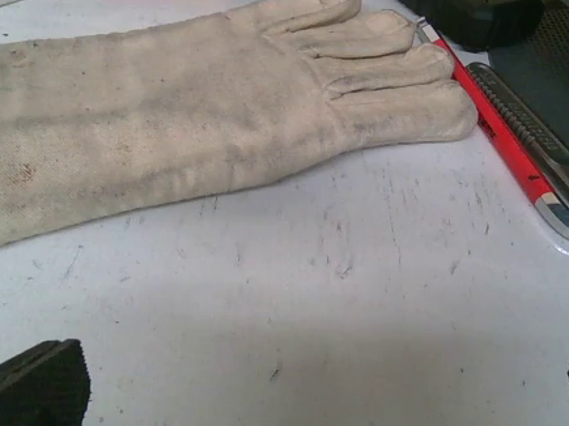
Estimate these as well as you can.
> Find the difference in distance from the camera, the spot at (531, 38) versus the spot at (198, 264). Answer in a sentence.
The spot at (531, 38) is 4.4 in farther back.
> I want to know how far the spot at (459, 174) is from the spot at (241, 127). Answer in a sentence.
It's about 4.3 in.
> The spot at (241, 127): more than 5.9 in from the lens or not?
Yes.
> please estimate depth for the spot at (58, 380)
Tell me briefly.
Looks like 3.6 in.
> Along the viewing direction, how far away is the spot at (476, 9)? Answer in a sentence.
It's about 11.4 in away.
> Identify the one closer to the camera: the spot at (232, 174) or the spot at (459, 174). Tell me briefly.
Closer: the spot at (232, 174)
